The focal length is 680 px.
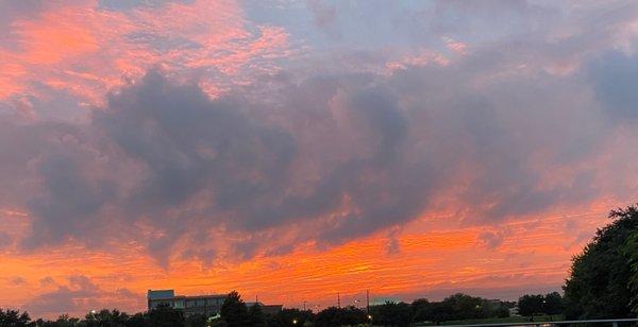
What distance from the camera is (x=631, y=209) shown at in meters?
57.7

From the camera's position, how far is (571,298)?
77625mm

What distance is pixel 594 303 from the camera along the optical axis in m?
52.3

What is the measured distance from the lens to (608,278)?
4691 cm

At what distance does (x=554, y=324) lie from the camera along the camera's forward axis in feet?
52.7

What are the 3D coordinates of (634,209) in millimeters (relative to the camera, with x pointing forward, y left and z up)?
(57594, -26741, -3923)

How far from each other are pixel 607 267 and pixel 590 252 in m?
12.9

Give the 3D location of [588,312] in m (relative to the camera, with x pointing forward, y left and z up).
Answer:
(56.56, -22.45, -12.44)

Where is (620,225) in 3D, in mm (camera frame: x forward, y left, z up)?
(56219, -24958, -5150)

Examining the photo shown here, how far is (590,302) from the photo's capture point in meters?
55.2

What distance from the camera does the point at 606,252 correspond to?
49344 mm

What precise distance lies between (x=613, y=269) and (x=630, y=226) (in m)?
11.4

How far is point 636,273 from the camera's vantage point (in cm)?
3178

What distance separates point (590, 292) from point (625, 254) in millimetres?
15234

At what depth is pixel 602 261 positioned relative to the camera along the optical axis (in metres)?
47.4
